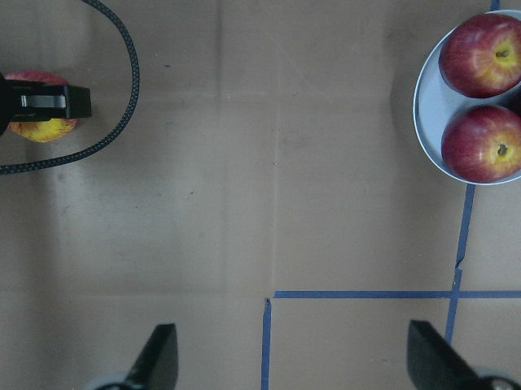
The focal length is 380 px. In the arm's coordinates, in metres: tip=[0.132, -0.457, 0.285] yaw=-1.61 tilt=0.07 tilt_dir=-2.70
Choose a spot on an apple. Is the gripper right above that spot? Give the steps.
Apple: at (482, 137)
Where the gripper would land: (266, 205)
Offset right in the picture ≈ 0.209 m
Offset up in the picture ≈ 0.074 m
Picture right, in the arm's axes = (cos(yaw), sin(yaw)) = (cos(-1.61), sin(-1.61)) = (-0.039, -0.999)
Picture up, in the arm's axes = (-sin(yaw), cos(yaw)) = (0.999, -0.039)
Move = offset right × picture right + offset up × picture up = 0.209 × (-0.039, -0.999) + 0.074 × (0.999, -0.039) = (0.066, -0.212) m
Goal = tip + move = (0.132, -0.457) + (0.066, -0.212) = (0.198, -0.669) m
Distance to move = √(0.066² + (-0.212)²) = 0.222 m
Lined up (within 0.02 m)? 0.222 ≥ 0.02, so no
